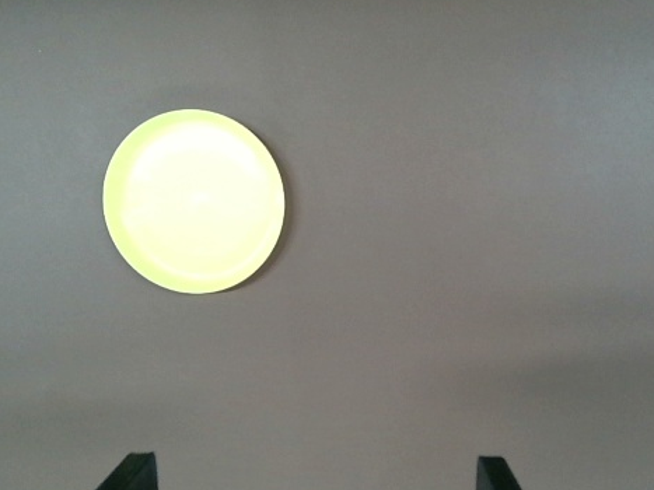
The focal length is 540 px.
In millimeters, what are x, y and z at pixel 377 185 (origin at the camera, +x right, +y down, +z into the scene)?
(52, -61, 560)

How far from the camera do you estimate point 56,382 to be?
0.596 m

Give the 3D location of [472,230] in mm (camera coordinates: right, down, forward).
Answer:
(151, -15, 554)

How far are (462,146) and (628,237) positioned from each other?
196 millimetres

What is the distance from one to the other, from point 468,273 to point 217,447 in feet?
1.080

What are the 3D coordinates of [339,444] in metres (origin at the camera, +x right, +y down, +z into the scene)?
(0.014, 0.216, 0.576)

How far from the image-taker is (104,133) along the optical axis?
57.8 cm

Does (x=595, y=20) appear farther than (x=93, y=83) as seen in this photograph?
No

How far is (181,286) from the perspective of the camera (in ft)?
1.870

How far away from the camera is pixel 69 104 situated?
1.896 feet

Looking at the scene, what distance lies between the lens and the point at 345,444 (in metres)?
0.576

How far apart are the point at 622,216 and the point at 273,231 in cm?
35.9

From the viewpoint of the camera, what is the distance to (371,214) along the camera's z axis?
562 millimetres

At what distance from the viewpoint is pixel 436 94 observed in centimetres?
55.0

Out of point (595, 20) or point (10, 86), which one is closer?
point (595, 20)

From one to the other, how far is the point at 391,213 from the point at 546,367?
0.232 metres

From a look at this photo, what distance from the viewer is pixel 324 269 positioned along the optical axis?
568 millimetres

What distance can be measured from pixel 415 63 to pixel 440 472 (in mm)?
431

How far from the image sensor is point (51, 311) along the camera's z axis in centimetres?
59.3

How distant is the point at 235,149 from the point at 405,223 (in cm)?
18.9
